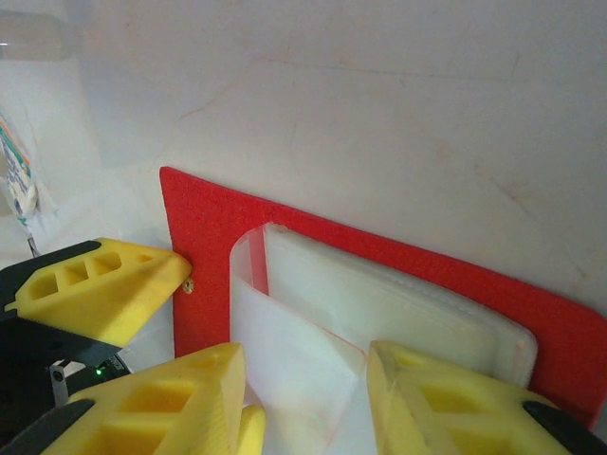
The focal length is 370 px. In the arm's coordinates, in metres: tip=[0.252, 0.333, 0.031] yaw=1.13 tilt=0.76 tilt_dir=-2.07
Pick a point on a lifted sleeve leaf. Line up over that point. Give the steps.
Lifted sleeve leaf: pixel (303, 350)
Where the gripper would land: (344, 332)
Gap right in the image ≈ -0.013 m
Gap up in the image ≈ -0.013 m
Image right, in the arm's axes = (cos(yaw), sin(yaw)) = (cos(1.13), sin(1.13)) = (0.427, 0.904)
Image up, in the arm's axes = (-sin(yaw), cos(yaw)) = (-0.904, 0.427)
Move = gap right × image right + gap up × image up = -0.013 × (0.427, 0.904) + (-0.013) × (-0.904, 0.427) = (0.006, -0.017) m
New position = tip + move = (0.252, 0.333) + (0.006, -0.017) = (0.258, 0.316) m
Distance to move = √(0.006² + (-0.017)²) = 0.018 m
Lined up to begin with (within 0.02 m)? 0.018 < 0.02, so yes
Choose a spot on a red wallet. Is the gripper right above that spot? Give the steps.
Red wallet: pixel (198, 246)
Where the gripper would land: (344, 332)
Gap right in the image ≈ -0.080 m
Gap up in the image ≈ -0.004 m
Image right, in the arm's axes = (cos(yaw), sin(yaw)) = (cos(1.13), sin(1.13)) = (0.427, 0.904)
Image up, in the arm's axes = (-sin(yaw), cos(yaw)) = (-0.904, 0.427)
Move = gap right × image right + gap up × image up = -0.080 × (0.427, 0.904) + (-0.004) × (-0.904, 0.427) = (-0.031, -0.074) m
New position = tip + move = (0.252, 0.333) + (-0.031, -0.074) = (0.221, 0.259) m
Distance to move = √((-0.031)² + (-0.074)²) = 0.080 m
Lined up (within 0.02 m)? 0.080 ≥ 0.02, so no
